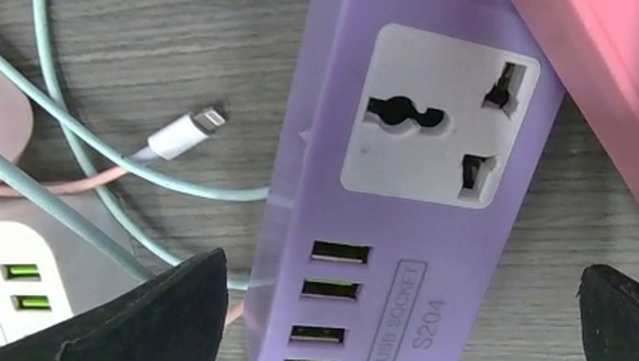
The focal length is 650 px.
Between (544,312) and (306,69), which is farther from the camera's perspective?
(544,312)

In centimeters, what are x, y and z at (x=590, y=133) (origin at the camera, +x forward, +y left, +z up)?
(15.2, -6.7, 1.2)

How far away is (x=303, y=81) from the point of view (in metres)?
0.13

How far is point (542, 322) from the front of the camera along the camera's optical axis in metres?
0.17

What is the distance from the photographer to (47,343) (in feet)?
0.32

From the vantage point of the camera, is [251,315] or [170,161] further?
[170,161]

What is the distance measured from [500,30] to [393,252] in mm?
49

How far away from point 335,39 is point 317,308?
0.06 metres

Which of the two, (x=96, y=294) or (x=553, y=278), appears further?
(x=96, y=294)

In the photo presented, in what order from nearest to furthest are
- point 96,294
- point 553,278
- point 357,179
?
point 357,179 → point 553,278 → point 96,294

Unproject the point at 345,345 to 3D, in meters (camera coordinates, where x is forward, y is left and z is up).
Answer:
(0.141, -0.006, -0.036)

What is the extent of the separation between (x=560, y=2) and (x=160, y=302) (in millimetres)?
83

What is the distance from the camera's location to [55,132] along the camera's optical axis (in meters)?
0.20

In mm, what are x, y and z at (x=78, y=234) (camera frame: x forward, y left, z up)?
(185, 64, -15)

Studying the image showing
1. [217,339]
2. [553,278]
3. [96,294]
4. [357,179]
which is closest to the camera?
[357,179]

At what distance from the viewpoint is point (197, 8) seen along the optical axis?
175 millimetres

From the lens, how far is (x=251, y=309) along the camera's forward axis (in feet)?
0.52

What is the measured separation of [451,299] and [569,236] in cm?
4.6

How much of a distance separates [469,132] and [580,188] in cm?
5.3

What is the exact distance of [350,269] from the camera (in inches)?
5.27

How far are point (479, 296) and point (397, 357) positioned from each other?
0.92 inches

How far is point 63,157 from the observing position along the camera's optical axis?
0.20 m

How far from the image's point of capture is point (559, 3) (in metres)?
0.09
